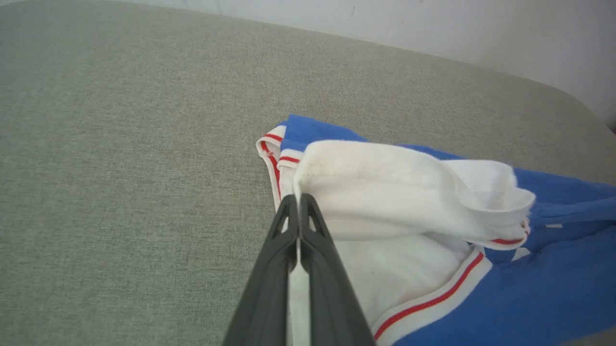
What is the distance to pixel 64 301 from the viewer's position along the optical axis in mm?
128

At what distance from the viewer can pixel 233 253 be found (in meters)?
0.157

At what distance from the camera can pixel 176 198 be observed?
167 millimetres

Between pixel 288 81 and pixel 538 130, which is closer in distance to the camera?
pixel 288 81

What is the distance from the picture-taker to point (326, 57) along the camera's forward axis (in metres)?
0.304

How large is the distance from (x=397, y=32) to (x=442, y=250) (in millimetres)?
504

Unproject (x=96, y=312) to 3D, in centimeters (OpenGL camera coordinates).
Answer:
(-11.9, -8.4, -12.9)

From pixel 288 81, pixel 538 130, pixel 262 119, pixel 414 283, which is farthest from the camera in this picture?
pixel 538 130

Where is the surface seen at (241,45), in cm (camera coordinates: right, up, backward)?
(-7.8, 14.7, -28.7)

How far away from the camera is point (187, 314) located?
139mm

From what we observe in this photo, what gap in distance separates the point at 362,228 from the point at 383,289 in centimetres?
4.7

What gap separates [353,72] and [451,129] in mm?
131

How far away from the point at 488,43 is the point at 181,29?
644 mm

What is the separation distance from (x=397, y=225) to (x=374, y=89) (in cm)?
19.2

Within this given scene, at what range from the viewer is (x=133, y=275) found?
0.141 meters

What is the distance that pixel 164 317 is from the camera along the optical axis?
13.6 cm

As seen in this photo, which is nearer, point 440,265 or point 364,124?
point 440,265

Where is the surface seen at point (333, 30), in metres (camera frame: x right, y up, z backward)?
(0.059, 0.289, -0.504)

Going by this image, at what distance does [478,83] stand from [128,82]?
0.434 meters

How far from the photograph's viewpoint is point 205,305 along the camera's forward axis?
0.467 feet

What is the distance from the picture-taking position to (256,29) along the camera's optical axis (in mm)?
318

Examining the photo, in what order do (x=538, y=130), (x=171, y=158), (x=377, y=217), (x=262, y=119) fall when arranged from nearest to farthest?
(x=377, y=217) < (x=171, y=158) < (x=262, y=119) < (x=538, y=130)

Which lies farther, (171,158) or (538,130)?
(538,130)
